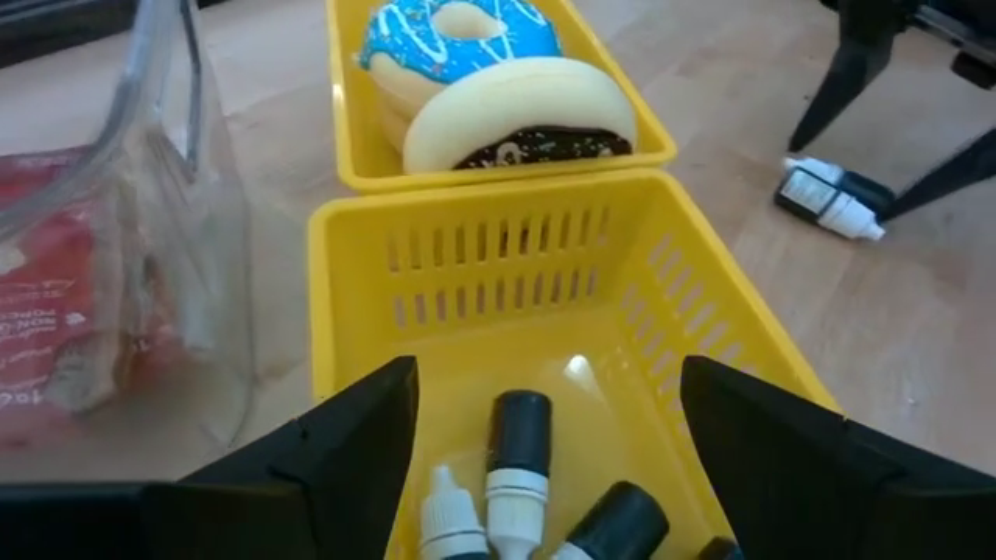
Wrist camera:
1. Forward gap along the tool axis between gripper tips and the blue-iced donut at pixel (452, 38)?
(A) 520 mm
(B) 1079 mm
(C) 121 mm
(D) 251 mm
C
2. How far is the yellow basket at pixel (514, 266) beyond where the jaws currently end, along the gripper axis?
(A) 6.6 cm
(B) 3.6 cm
A
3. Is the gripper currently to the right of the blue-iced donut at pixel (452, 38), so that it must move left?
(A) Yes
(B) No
A
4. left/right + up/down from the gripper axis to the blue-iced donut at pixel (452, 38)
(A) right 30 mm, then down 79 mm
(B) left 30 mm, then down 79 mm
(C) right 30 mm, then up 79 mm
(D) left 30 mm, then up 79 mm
D
